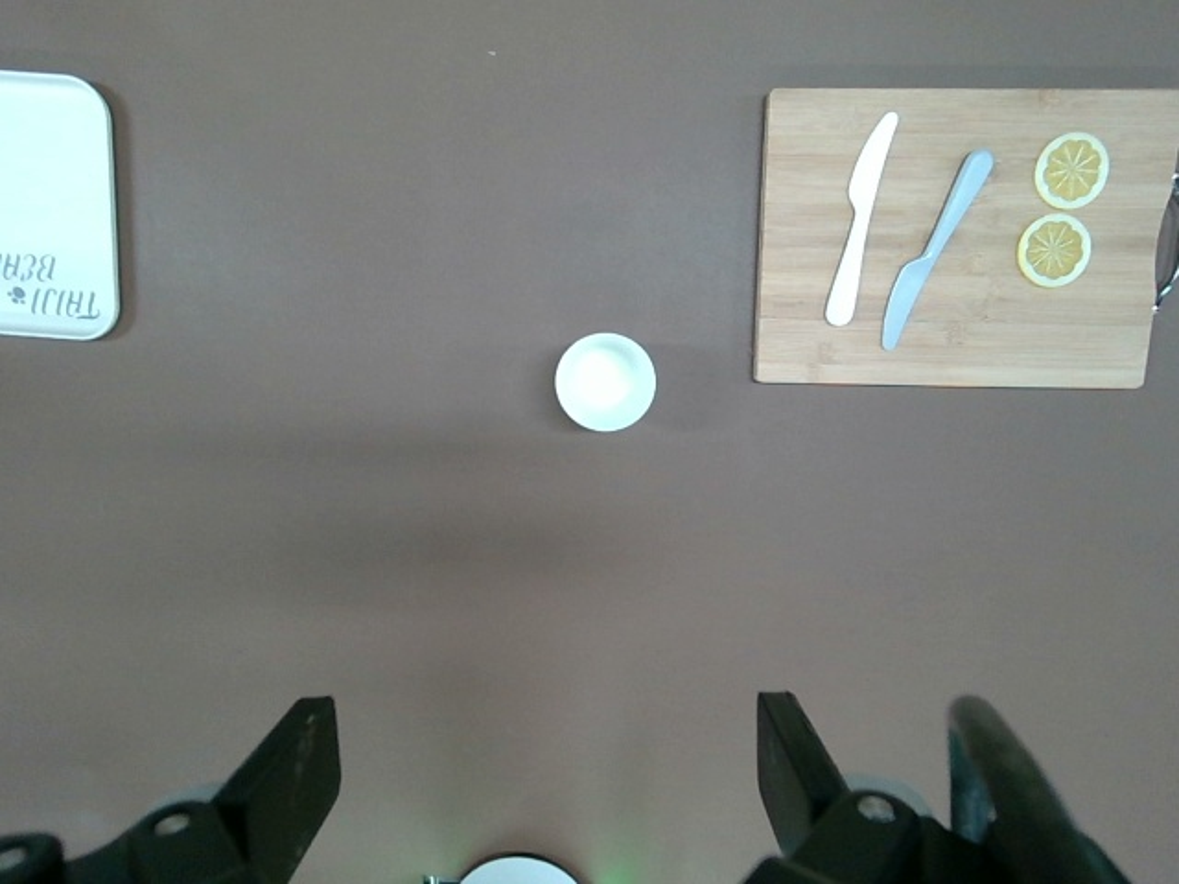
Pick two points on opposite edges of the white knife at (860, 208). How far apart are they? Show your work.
Actual size ~ 17.0 cm
Opposite edges: (833, 325), (881, 119)
Size in pixels = sqrt((881 - 833)**2 + (325 - 119)**2) = 212 px
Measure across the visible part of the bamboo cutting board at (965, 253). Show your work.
Actual size ~ 24.0 cm
Opposite edges: (964, 386), (968, 91)
Size in pixels = sqrt((968 - 964)**2 + (386 - 91)**2) = 295 px
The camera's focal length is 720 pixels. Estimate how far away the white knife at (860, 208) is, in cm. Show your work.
Depth = focal length * actual size / size in pixels = 720 * 17.0 / 212 = 57.7 cm
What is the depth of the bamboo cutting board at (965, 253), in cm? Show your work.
Depth = focal length * actual size / size in pixels = 720 * 24.0 / 295 = 58.6 cm
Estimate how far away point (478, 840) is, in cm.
70.8
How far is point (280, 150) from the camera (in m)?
0.607
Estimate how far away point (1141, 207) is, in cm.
58.5
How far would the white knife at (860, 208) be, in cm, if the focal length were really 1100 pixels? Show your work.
Depth = focal length * actual size / size in pixels = 1100 * 17.0 / 212 = 88.2 cm
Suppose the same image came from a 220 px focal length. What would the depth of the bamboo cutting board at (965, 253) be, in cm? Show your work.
Depth = focal length * actual size / size in pixels = 220 * 24.0 / 295 = 17.9 cm
